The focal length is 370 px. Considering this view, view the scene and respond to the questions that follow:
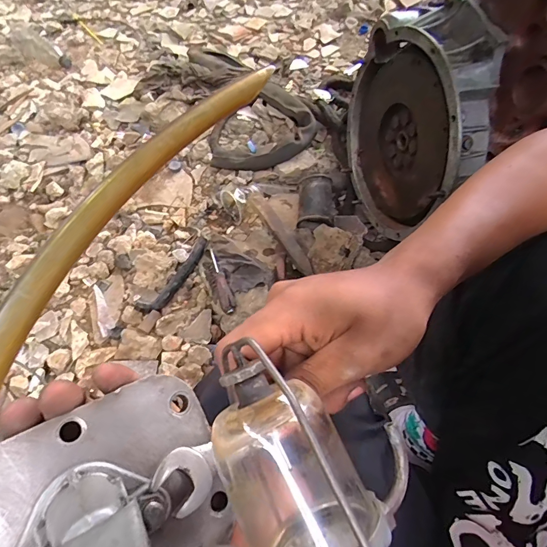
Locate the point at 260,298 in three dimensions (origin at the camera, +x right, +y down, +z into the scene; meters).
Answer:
(-0.028, 0.052, 0.791)

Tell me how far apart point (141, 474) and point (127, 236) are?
2.514 ft

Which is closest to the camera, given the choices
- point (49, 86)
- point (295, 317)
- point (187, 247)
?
point (295, 317)

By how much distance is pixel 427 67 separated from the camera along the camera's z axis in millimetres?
547

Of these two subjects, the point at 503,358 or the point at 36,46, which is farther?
the point at 36,46

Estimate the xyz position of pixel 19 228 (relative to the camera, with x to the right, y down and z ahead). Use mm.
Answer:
(-597, -106, 864)

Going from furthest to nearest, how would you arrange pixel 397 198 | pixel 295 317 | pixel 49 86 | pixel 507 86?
pixel 49 86
pixel 397 198
pixel 507 86
pixel 295 317

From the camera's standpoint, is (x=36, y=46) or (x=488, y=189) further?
(x=36, y=46)

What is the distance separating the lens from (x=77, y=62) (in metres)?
1.201

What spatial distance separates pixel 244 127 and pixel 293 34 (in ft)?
1.486

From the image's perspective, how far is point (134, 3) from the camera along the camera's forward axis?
4.326ft

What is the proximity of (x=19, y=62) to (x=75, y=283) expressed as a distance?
0.863m

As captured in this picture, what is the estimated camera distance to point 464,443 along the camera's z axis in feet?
1.334

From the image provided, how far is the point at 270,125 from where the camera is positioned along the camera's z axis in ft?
3.396

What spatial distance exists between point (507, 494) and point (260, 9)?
4.748 feet

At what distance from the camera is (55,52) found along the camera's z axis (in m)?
1.123

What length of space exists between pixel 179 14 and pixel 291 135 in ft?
2.614

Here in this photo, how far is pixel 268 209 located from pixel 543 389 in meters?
0.631

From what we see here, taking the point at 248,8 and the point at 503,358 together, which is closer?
the point at 503,358

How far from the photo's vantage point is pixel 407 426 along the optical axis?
22.47 inches

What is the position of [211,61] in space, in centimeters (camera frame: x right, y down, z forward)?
(-18.6, -64.1, 109.3)

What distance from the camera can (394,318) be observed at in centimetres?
20.1

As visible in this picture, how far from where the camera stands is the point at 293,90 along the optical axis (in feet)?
3.711
